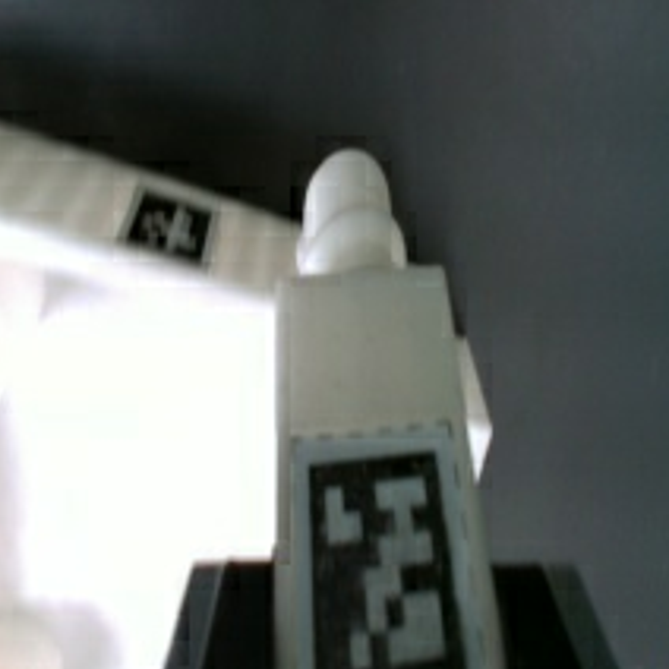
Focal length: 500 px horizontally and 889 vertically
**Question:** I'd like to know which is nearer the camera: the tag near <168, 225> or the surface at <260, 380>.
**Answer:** tag near <168, 225>

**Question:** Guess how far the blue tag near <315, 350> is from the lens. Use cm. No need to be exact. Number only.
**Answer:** no blue tag in view

